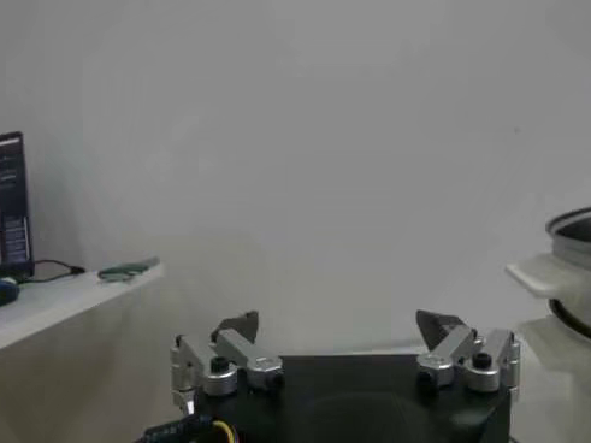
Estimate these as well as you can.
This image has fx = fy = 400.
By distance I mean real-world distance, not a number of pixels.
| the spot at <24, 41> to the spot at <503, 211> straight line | 35 in. |
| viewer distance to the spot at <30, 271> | 26 in. |
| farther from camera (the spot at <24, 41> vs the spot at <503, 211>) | The spot at <24, 41>. |
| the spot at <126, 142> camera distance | 28 in. |
